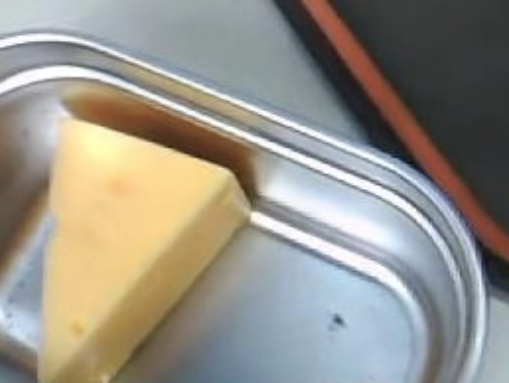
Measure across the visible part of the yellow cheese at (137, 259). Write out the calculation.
Actual size: about 6.1 cm
Endpoints: (116, 372), (159, 145)
Size in the image = sqrt((159 - 116)^2 + (372 - 145)^2) = 231 px
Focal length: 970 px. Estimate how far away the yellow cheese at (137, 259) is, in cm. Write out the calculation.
Distance from the camera = focal length * actual size / size in the image = 970 * 6.1 / 231 = 25.6 cm
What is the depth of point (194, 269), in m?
0.26
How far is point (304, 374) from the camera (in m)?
0.26
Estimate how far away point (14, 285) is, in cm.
27.4
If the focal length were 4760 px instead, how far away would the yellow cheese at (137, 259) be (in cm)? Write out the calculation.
Distance from the camera = focal length * actual size / size in the image = 4760 * 6.1 / 231 = 125.7 cm
